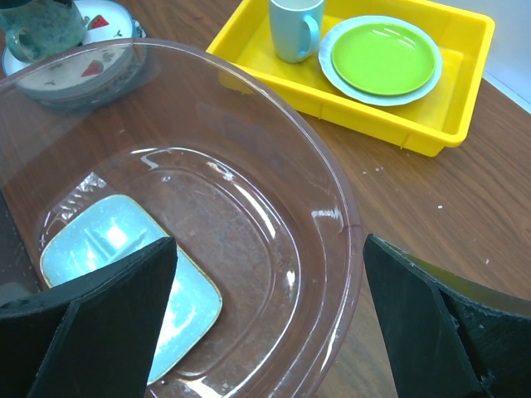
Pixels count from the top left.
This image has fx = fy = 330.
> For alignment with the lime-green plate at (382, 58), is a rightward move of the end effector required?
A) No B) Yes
B) Yes
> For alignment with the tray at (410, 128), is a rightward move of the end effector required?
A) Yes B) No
A) Yes
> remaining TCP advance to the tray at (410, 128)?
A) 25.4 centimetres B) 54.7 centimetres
A) 25.4 centimetres
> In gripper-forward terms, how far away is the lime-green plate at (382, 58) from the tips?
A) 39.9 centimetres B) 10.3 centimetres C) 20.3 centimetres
A) 39.9 centimetres
